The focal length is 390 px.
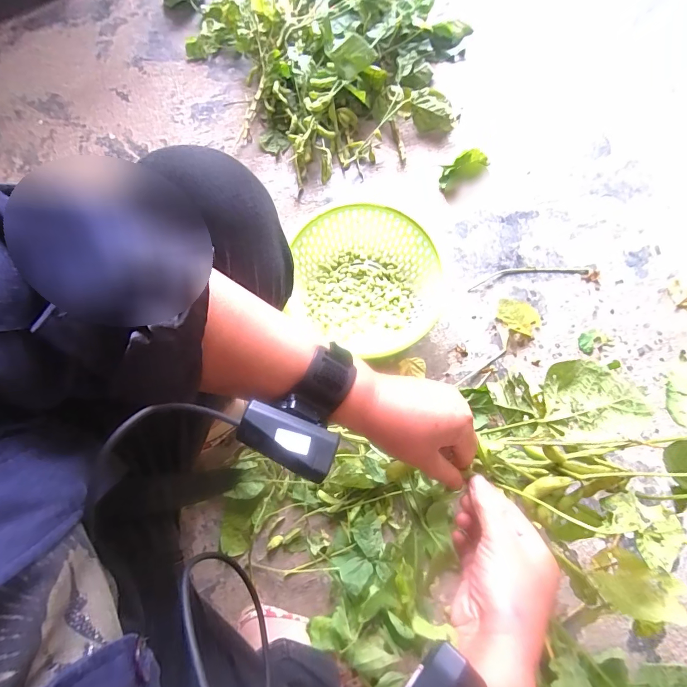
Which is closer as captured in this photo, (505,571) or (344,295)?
(505,571)

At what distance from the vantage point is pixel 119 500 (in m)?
0.307

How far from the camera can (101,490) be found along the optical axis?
243mm

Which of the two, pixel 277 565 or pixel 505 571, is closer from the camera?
pixel 505 571

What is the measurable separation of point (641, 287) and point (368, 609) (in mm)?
736

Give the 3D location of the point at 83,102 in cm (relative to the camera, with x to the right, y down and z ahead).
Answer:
(-57.2, -53.1, 85.8)

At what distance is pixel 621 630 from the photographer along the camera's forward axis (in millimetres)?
593

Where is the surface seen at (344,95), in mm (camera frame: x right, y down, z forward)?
(3, -510, 801)

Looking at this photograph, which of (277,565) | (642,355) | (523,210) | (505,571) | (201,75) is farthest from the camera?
(201,75)

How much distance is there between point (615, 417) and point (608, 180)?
650 mm

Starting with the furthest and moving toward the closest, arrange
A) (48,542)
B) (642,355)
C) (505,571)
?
(642,355), (505,571), (48,542)

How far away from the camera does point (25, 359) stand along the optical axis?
0.199 metres

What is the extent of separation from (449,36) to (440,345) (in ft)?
2.331

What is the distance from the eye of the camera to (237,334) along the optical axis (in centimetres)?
27.0

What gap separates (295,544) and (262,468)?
0.132m

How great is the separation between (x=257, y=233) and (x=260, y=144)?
0.602 meters

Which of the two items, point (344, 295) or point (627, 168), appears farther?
point (627, 168)

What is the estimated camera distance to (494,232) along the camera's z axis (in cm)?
76.8

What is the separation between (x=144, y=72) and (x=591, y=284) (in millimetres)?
1040

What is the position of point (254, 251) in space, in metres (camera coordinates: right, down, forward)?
(-0.076, -0.077, 0.329)

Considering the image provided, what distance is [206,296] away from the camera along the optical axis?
0.785 ft

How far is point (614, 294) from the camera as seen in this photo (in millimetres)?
729

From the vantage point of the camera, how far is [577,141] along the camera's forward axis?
2.675 ft
